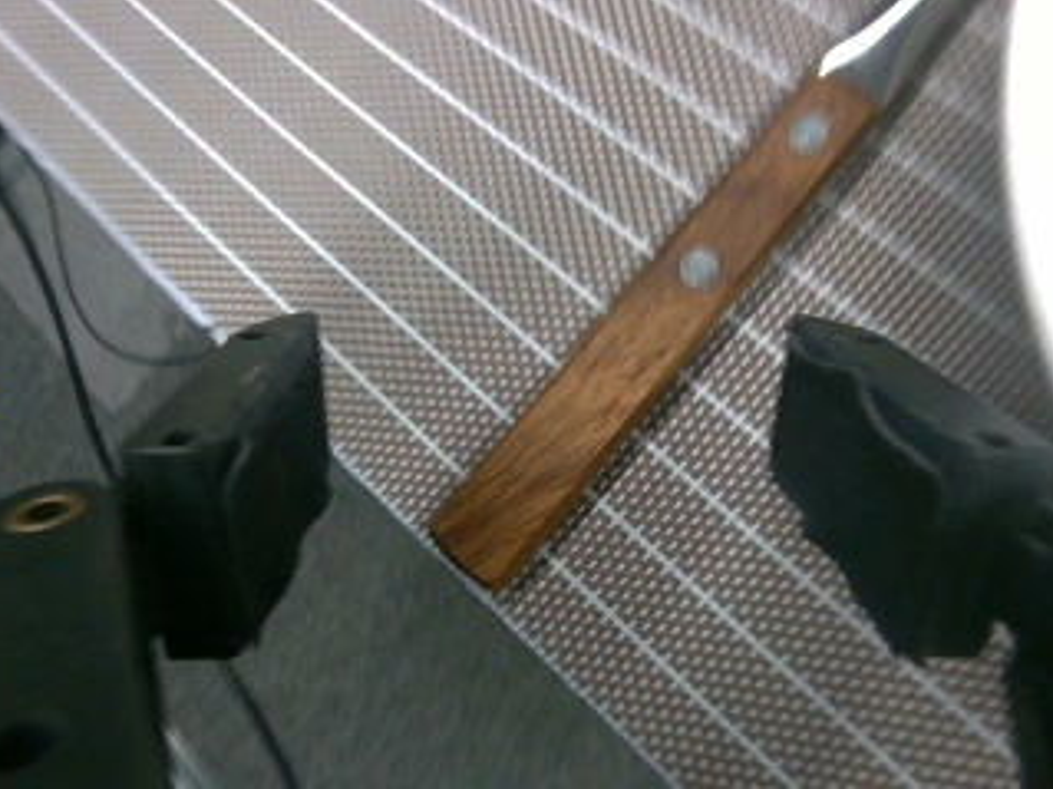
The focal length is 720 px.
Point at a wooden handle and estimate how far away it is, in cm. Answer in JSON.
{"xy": [506, 506], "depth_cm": 11.6}
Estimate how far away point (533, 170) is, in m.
0.131
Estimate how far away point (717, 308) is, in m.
0.114
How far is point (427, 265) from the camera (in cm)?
13.3
